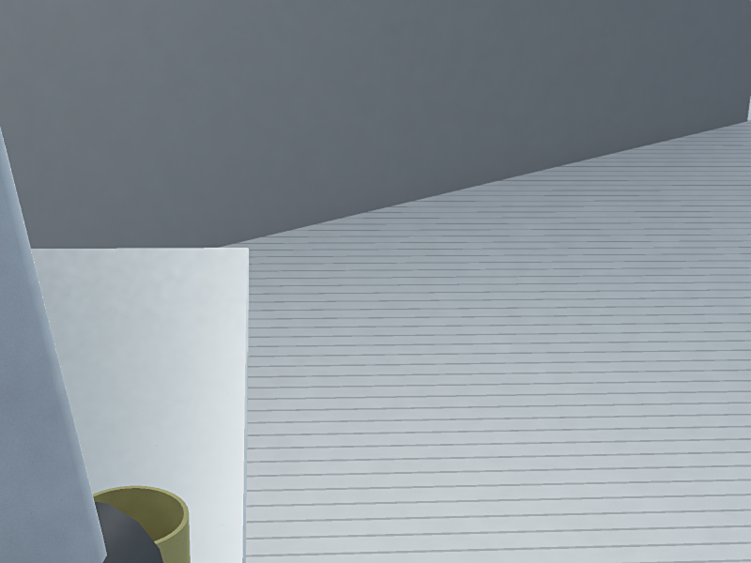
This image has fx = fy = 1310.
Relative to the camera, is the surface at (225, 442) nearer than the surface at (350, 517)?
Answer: Yes.
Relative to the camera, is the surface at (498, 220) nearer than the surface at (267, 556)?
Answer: No.
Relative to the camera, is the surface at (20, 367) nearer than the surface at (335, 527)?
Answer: Yes.
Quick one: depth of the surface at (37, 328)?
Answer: I'd say 0.55 m.
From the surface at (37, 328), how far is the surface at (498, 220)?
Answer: I get 3.63 m.
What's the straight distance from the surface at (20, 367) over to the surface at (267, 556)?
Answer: That's roughly 1.86 m.
